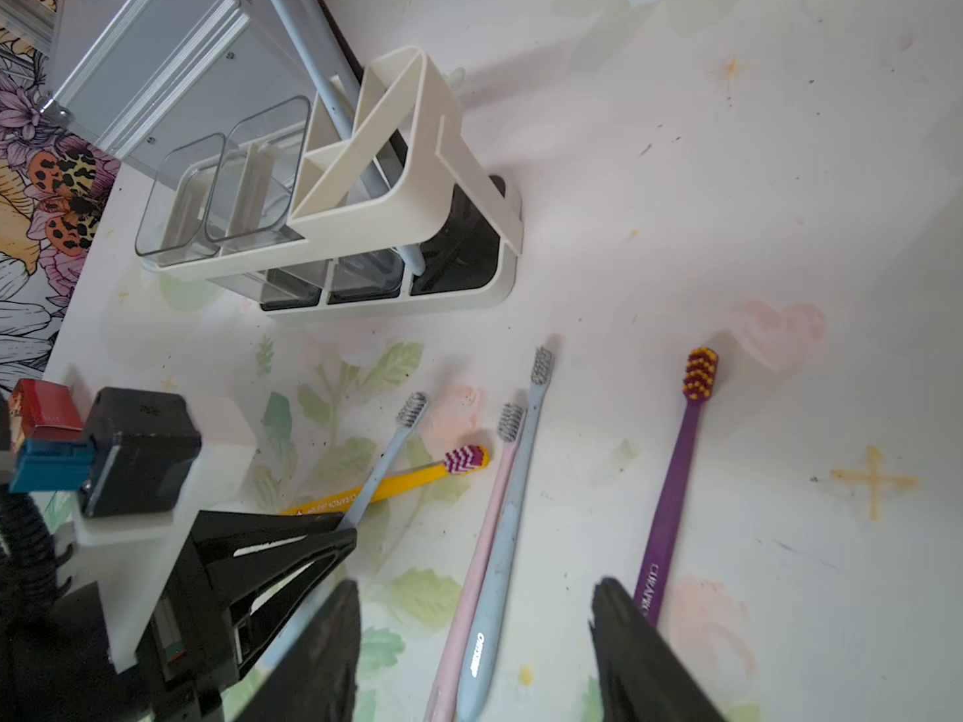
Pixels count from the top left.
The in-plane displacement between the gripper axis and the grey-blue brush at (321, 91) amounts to 8.3 centimetres left and 9.6 centimetres up.
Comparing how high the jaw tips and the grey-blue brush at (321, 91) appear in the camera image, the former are lower.
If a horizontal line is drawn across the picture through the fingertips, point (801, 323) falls above it.
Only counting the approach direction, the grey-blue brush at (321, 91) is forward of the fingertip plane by 20.0 centimetres.
